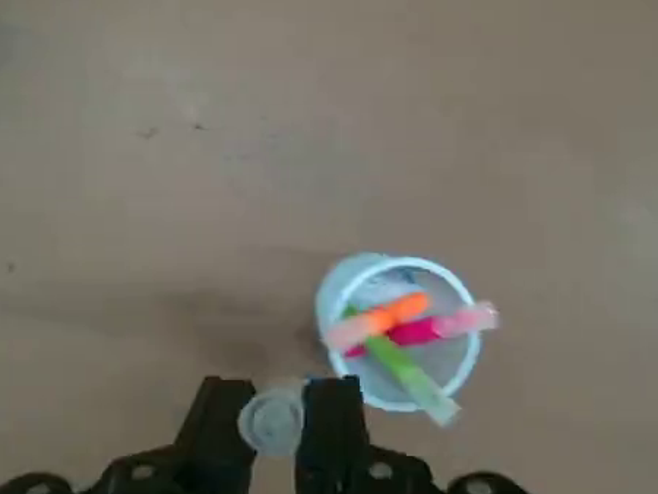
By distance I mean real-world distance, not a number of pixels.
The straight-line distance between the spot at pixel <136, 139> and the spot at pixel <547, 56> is 31 centimeters.
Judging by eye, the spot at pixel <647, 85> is 45 centimeters from the camera.
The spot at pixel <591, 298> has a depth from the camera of 45 centimeters.
